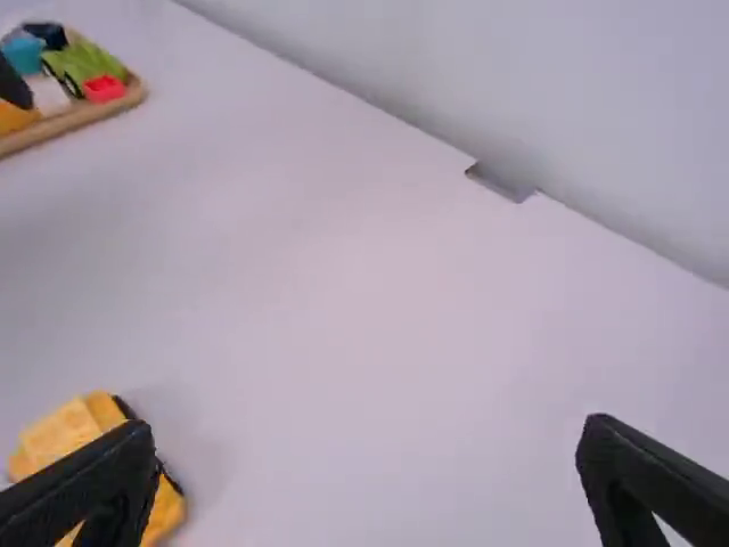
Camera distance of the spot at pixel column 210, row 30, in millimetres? About 636 mm.
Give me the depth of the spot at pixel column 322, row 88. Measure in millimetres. I'd say 540 mm.
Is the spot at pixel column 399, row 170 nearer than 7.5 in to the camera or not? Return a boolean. False
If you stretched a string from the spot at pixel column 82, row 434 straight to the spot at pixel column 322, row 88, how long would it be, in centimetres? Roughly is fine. Estimated: 45 cm.
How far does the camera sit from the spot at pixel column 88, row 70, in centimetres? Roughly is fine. 49 cm.
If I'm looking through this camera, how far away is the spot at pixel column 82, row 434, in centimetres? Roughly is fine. Estimated at 23 cm.
